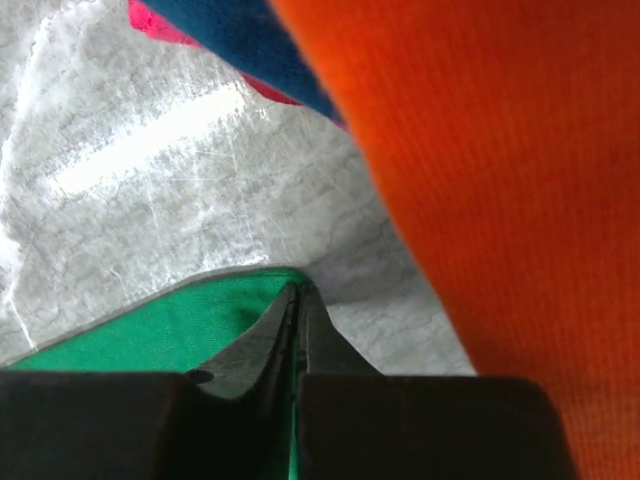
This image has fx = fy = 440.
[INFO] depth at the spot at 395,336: 156 millimetres
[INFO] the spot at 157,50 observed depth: 125 millimetres
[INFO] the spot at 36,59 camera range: 129 millimetres
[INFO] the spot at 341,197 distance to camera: 138 millimetres
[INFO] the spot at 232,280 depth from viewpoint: 151 millimetres
